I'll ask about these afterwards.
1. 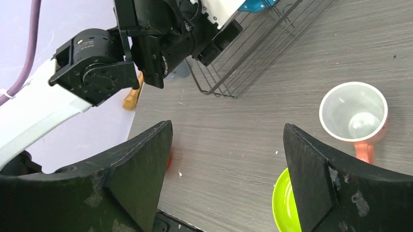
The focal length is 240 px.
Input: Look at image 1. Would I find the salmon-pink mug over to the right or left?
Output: Right.
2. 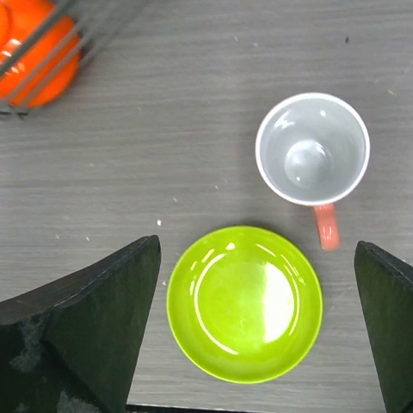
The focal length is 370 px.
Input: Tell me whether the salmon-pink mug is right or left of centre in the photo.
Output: Right.
